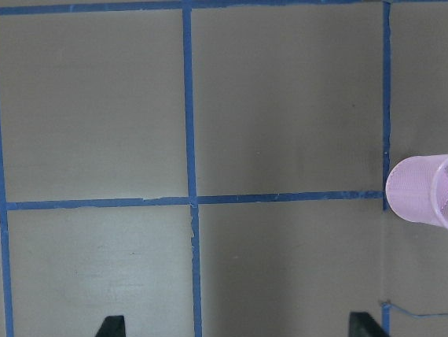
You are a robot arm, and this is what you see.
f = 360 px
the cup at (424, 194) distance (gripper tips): 30.6 cm.
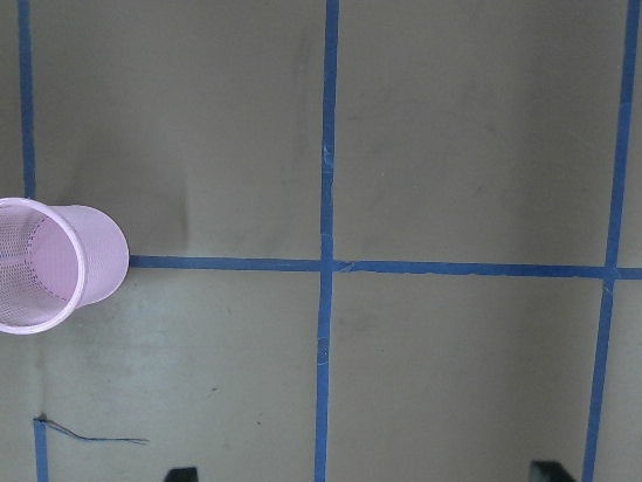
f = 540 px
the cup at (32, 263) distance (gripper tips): 38.9 cm.
